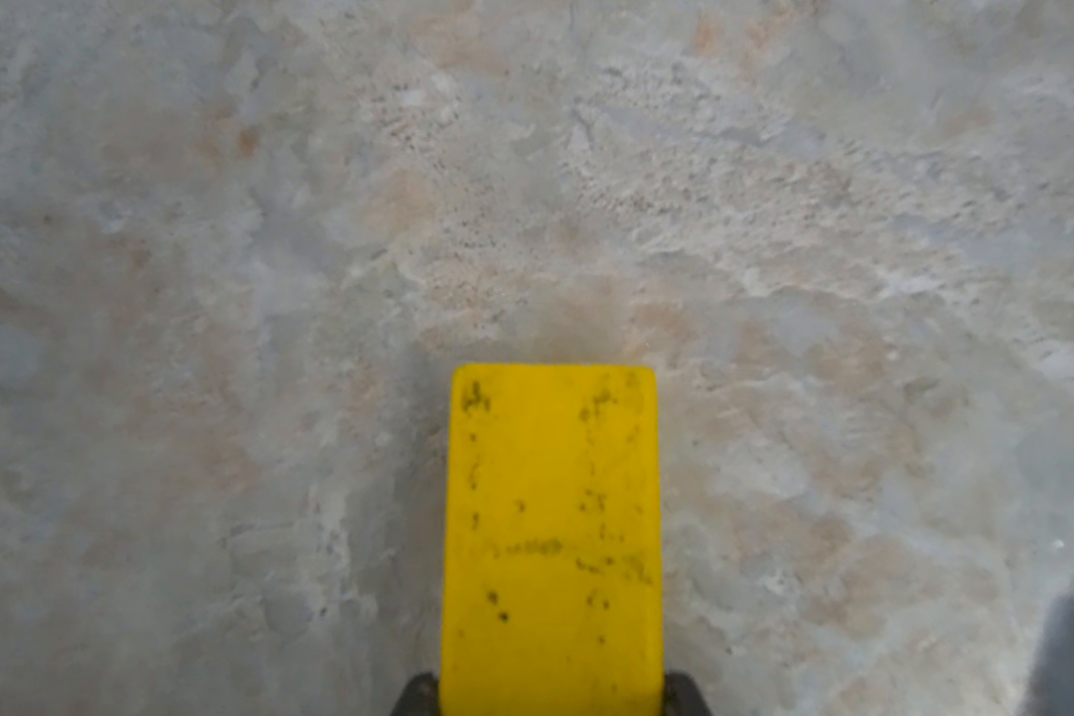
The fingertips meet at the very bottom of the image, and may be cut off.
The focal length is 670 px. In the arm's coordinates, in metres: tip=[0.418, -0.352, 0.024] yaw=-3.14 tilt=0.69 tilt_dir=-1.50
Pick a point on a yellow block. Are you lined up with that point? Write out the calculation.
Yellow block: pixel (553, 522)
Going straight down, the gripper lands at: (553, 702)
Gap right in the image ≈ 0.001 m
Gap up in the image ≈ 0.023 m
Image right, in the arm's axes = (cos(yaw), sin(yaw)) = (cos(-3.14), sin(-3.14)) = (-1.000, -0.002)
Image up, in the arm's axes = (-sin(yaw), cos(yaw)) = (0.002, -1.000)
Move = gap right · image right + gap up · image up = 0.001 · (-1.000, -0.002) + 0.023 · (0.002, -1.000) = (-0.001, -0.023) m
Goal = tip + move = (0.418, -0.352) + (-0.001, -0.023) = (0.417, -0.375) m
Distance to move = √((-0.001)² + (-0.023)²) = 0.023 m
Lined up (within 0.02 m)? 0.023 ≥ 0.02, so no
